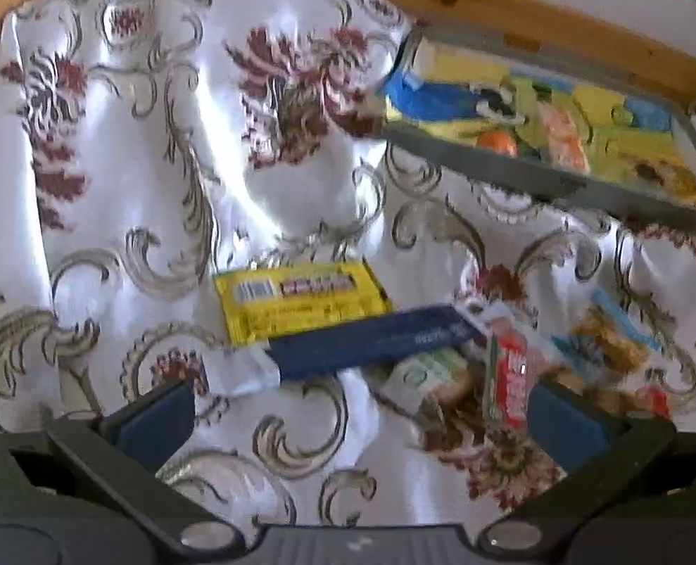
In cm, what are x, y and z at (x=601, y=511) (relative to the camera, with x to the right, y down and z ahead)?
(3.6, 3.4, 6.4)

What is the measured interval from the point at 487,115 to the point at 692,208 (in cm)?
22.9

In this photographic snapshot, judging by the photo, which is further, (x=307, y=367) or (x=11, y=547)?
(x=307, y=367)

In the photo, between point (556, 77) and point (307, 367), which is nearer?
point (307, 367)

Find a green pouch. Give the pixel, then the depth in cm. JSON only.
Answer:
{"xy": [428, 378], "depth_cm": 29.6}

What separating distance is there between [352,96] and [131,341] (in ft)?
0.939

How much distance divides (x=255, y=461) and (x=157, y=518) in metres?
0.193

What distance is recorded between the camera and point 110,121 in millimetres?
348

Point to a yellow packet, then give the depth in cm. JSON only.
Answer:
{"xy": [298, 299], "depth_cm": 32.6}

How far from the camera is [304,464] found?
0.254 metres

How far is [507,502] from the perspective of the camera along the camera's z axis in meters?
0.245

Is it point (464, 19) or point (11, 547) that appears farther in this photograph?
point (464, 19)

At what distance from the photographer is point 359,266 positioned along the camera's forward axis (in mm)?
364

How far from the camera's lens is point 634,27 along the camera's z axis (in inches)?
23.70

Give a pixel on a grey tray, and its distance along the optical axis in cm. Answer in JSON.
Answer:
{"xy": [569, 186], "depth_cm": 40.1}

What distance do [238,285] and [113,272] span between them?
0.257 feet

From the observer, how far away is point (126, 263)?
0.300 m

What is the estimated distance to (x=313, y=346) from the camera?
0.983 ft

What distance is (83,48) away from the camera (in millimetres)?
351

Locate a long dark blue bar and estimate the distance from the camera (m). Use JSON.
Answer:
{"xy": [379, 341], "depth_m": 0.308}

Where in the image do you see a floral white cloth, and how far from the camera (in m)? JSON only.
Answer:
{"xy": [133, 206], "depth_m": 0.331}

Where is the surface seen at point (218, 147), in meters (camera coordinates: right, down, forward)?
(-0.093, -0.095, 0.355)
